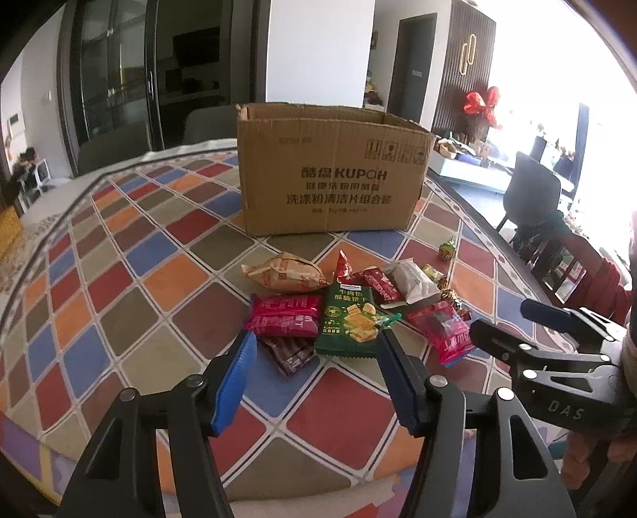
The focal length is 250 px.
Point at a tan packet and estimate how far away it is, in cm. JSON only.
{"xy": [286, 272], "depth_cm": 20.9}
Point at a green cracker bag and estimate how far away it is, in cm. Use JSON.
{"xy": [348, 324], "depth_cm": 18.5}
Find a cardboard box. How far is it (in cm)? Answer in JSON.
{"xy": [317, 168], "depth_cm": 24.8}
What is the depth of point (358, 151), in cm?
24.0
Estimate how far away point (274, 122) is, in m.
0.203
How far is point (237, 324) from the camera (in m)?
0.216
